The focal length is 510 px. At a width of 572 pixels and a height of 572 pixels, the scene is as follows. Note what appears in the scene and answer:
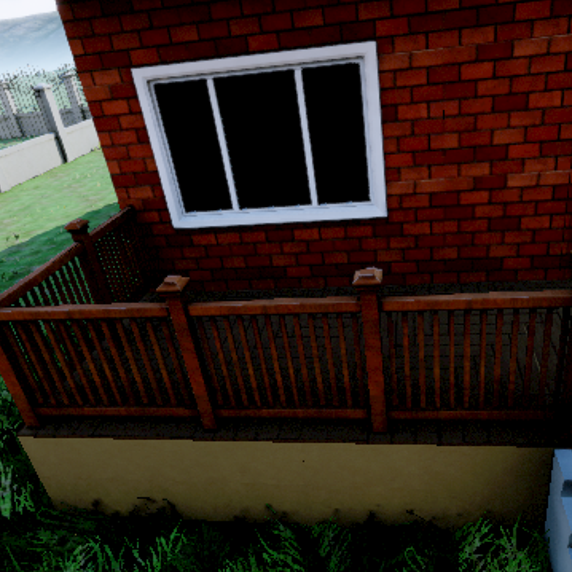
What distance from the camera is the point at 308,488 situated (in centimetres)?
337

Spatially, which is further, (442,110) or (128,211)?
(128,211)

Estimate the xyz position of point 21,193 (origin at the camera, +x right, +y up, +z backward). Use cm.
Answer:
(-672, 237, -1379)

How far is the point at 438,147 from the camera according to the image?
13.4 feet

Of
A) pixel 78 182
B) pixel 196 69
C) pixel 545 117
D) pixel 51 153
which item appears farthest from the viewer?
pixel 51 153

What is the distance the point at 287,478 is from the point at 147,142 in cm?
307

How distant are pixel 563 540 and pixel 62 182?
14.4 metres

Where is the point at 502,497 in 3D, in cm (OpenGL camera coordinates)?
(135, -132, -306)

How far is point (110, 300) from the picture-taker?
455cm

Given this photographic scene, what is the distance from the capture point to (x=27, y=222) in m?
11.3

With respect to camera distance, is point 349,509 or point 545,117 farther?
point 545,117

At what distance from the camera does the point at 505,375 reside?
338cm

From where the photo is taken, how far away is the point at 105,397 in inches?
137

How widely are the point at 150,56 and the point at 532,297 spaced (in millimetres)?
3508

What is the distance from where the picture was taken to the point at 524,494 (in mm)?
3015

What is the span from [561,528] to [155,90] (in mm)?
4325

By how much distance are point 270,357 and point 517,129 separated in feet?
8.69

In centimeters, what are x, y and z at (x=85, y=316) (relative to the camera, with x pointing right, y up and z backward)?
(-117, -18, -315)

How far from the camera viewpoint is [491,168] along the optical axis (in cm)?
405

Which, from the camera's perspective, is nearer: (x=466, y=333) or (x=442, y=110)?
(x=466, y=333)

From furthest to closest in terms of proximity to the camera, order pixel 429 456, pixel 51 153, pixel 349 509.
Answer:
pixel 51 153
pixel 349 509
pixel 429 456

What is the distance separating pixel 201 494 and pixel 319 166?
108 inches

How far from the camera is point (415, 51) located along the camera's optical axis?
3.79m
